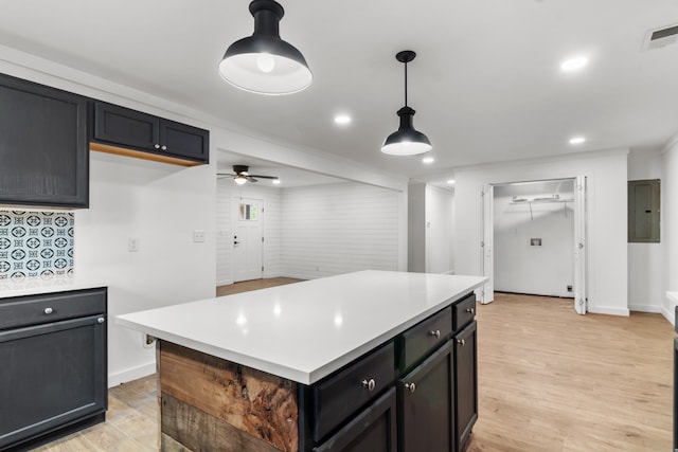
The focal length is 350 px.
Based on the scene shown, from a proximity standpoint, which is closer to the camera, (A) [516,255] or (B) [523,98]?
(B) [523,98]

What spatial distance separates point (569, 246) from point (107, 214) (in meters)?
7.10

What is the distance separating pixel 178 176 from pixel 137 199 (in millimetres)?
444

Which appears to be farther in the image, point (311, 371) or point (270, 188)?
point (270, 188)

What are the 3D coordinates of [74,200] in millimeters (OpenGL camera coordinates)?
(-1743, 168, -2324)

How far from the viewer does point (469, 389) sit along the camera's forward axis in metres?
2.07

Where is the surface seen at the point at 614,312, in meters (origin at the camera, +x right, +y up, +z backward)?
(4.06, -1.28, -5.19)

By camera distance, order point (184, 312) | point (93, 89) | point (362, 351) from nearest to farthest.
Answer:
point (362, 351), point (184, 312), point (93, 89)

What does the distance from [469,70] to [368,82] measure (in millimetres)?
770

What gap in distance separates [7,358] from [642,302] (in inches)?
292

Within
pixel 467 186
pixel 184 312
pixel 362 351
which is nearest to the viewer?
pixel 362 351

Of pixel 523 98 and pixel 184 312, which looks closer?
pixel 184 312

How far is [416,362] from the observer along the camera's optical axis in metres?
1.42

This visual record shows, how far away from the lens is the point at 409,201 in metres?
8.45

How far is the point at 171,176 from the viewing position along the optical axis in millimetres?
3301

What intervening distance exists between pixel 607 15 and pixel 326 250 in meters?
7.44

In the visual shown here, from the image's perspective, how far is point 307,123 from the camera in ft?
12.7

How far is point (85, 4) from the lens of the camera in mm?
1890

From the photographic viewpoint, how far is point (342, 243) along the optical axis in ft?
28.8

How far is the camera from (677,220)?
455 centimetres

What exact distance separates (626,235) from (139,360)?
250 inches

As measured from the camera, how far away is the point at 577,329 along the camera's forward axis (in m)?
4.47

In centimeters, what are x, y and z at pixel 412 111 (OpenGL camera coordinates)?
(53, 83, -254)
